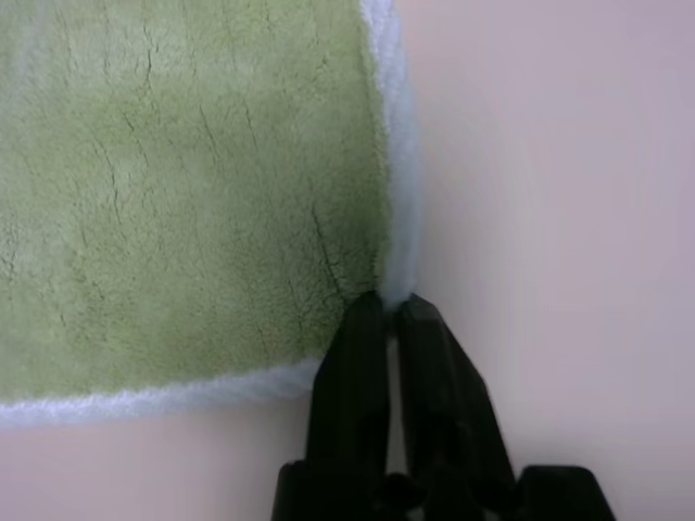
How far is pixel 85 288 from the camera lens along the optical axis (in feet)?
0.584

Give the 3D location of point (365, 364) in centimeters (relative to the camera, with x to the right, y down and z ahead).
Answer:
(0.5, 2.6, 11.1)

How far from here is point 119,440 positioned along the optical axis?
0.165 meters

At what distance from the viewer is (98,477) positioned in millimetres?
149

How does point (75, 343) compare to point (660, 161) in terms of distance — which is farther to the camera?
point (75, 343)

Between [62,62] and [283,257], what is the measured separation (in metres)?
0.114

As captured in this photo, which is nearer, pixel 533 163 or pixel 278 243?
pixel 533 163

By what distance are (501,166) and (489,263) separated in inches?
1.11

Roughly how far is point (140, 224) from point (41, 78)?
0.067 metres

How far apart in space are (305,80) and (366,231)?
0.060m

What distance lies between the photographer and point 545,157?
12.0 centimetres

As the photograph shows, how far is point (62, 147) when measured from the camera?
17.1cm

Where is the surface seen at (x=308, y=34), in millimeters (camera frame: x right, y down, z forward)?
(-14, -84, 157)

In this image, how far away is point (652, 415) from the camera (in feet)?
0.399

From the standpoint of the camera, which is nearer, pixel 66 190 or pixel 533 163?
pixel 533 163

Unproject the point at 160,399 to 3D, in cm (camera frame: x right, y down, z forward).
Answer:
(-7.8, 5.7, 17.7)

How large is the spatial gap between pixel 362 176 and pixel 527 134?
0.061 m

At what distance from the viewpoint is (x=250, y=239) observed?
167 mm

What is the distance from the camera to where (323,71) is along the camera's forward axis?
15.7cm

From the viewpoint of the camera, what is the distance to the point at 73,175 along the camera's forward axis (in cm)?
17.2

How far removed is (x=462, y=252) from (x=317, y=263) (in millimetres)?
59
